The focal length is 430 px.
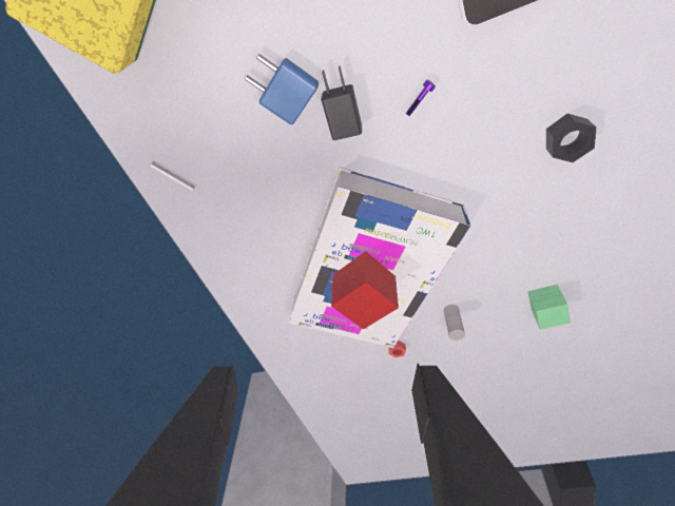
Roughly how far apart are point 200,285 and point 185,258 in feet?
0.444

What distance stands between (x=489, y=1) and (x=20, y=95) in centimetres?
139.5

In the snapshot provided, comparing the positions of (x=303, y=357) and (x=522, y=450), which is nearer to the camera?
(x=303, y=357)

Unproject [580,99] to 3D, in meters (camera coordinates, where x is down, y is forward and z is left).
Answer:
(-0.121, 0.341, -0.192)

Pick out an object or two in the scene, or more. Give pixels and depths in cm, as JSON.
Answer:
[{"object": "bolt", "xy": [421, 96], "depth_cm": 33.8}, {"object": "block", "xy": [364, 291], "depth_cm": 37.5}, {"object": "cylinder", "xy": [454, 323], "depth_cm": 46.8}, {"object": "nut", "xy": [577, 144], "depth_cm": 35.7}, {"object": "book", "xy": [390, 237], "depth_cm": 39.1}, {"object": "plug", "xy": [341, 110], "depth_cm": 33.4}]

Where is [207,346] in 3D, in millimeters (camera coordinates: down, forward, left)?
(411, 1907, 574)

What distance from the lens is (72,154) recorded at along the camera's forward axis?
133.7 cm

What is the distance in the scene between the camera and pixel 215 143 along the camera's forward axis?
0.378 metres

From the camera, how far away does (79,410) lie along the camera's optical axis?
2.293m

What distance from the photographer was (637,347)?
0.524 meters

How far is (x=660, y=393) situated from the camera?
58.1 centimetres

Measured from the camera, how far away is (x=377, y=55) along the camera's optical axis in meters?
0.327

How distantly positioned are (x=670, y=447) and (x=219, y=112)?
80.0cm

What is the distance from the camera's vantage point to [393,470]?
752mm

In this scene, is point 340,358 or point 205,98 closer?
point 205,98

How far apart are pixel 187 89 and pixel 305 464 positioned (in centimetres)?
154.2

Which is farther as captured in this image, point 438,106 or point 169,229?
point 169,229

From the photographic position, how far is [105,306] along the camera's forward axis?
176.9 centimetres
